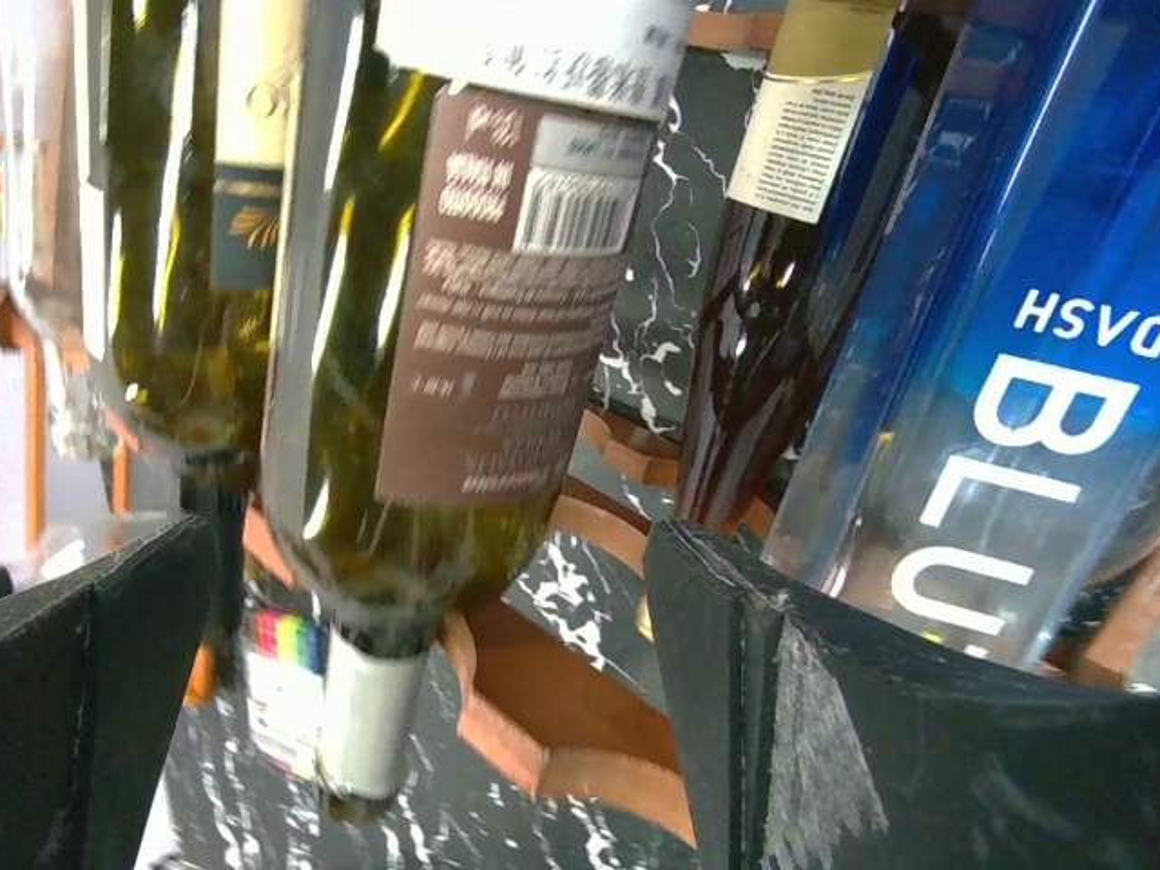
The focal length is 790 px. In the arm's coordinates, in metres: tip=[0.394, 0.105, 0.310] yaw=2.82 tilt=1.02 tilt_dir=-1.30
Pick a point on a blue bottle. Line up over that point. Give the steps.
Blue bottle: pixel (1050, 303)
Spot straight below the gripper: (498, 520)
Gap right in the image ≈ 0.085 m
Gap up in the image ≈ 0.044 m
Image right, in the arm's axes = (cos(yaw), sin(yaw)) = (cos(2.82), sin(2.82)) = (-0.949, 0.316)
Image up, in the arm's axes = (-sin(yaw), cos(yaw)) = (-0.316, -0.949)
Move = gap right × image right + gap up × image up = 0.085 × (-0.949, 0.316) + 0.044 × (-0.316, -0.949) = (-0.095, -0.015) m
Goal = tip + move = (0.394, 0.105) + (-0.095, -0.015) = (0.299, 0.090) m
Distance to move = √((-0.095)² + (-0.015)²) = 0.096 m
Lined up before moving (within 0.02 m)? 0.096 ≥ 0.02, so no
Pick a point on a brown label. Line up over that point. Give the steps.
Brown label: pixel (531, 164)
Spot straight below the gripper: (498, 520)
Gap right in the image ≈ 0.022 m
Gap up in the image ≈ 0.065 m
Image right, in the arm's axes = (cos(yaw), sin(yaw)) = (cos(2.82), sin(2.82)) = (-0.949, 0.316)
Image up, in the arm's axes = (-sin(yaw), cos(yaw)) = (-0.316, -0.949)
Move = gap right × image right + gap up × image up = 0.022 × (-0.949, 0.316) + 0.065 × (-0.316, -0.949) = (-0.041, -0.055) m
Goal = tip + move = (0.394, 0.105) + (-0.041, -0.055) = (0.353, 0.050) m
Distance to move = √((-0.041)² + (-0.055)²) = 0.069 m
Lined up before moving (within 0.02 m)? 0.069 ≥ 0.02, so no
